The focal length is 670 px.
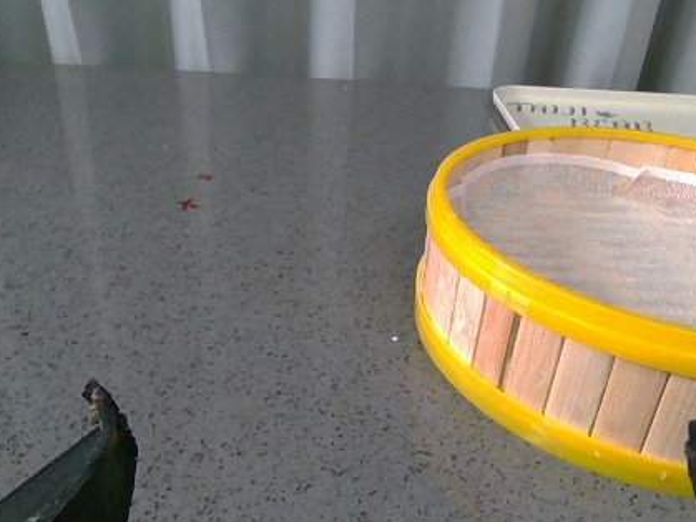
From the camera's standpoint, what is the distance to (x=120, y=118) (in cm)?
58.1

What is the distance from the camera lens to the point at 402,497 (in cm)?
22.7

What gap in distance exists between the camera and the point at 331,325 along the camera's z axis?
31.8 cm

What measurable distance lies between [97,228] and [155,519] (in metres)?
0.225

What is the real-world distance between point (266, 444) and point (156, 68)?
589mm

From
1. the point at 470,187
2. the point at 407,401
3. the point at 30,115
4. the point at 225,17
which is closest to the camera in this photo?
the point at 407,401

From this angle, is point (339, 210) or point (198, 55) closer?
point (339, 210)

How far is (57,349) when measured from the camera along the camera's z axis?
29.1 cm

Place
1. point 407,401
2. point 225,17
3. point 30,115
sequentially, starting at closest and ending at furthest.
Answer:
point 407,401, point 30,115, point 225,17

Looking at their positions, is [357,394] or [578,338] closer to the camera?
[578,338]

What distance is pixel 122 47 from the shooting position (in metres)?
0.731

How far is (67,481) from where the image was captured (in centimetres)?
7.9

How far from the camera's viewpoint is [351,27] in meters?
0.700

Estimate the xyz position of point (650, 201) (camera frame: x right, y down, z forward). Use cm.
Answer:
(17.8, -3.4, 39.1)

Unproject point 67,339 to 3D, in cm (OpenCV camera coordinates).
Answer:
(-12.7, 3.6, 29.7)

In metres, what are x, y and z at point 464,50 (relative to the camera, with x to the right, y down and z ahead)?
(0.125, -0.224, 0.725)

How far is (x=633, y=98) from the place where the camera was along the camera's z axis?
2.290ft

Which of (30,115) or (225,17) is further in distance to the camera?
(225,17)

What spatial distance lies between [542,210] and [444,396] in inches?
5.76

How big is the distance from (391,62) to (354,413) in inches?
21.65

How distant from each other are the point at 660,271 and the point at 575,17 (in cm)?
47.8

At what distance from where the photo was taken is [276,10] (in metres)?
0.718

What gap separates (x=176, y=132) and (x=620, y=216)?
1.168 ft
